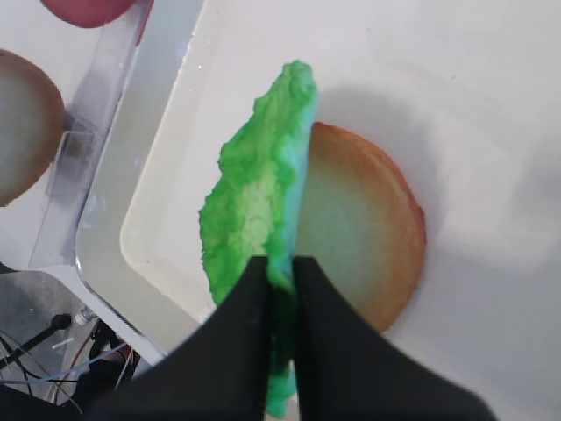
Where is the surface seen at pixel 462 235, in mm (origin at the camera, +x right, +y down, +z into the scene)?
(73, 16, 174)

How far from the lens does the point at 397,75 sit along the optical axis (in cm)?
18.5

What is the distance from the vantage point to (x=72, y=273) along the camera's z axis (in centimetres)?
28.9

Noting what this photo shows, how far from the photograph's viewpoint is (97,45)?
0.27 m

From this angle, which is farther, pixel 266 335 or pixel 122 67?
pixel 122 67

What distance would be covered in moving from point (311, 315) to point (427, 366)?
122mm

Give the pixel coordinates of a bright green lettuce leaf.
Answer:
[255,192]

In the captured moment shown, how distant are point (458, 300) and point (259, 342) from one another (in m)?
0.12

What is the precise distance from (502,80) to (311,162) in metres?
0.08

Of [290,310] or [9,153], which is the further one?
[9,153]

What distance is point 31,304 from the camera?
1.66 m

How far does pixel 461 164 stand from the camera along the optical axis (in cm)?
17.4

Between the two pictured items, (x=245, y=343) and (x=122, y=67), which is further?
(x=122, y=67)

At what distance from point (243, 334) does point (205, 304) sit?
16.8 centimetres

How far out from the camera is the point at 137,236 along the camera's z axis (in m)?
0.26

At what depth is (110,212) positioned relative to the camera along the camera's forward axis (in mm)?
257

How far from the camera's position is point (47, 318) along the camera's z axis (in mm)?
1620

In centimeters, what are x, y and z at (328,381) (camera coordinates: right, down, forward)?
(0.6, 2.6, 6.1)
